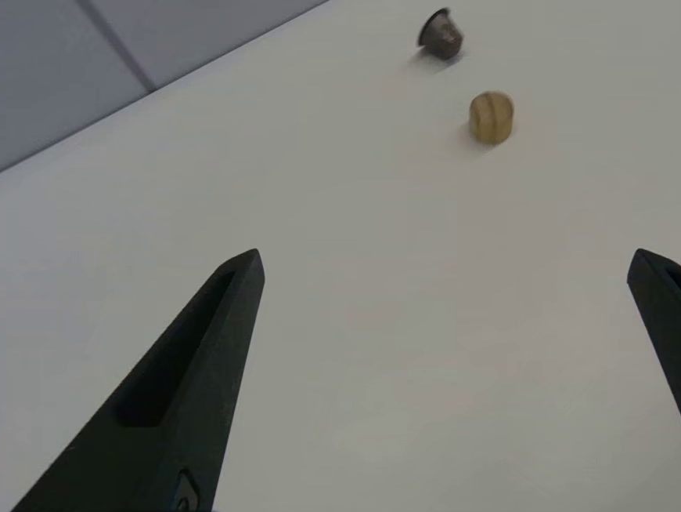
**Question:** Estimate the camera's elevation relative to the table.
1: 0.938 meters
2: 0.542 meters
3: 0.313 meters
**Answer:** 3

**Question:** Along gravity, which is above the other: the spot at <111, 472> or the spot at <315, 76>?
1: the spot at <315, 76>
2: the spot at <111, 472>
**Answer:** 2

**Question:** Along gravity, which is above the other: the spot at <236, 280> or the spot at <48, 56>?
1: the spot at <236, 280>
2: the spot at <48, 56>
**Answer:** 1

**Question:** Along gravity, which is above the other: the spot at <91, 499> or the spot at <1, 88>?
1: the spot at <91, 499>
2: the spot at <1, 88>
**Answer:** 1

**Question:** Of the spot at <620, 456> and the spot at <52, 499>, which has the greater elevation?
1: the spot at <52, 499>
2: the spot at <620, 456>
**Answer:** 1

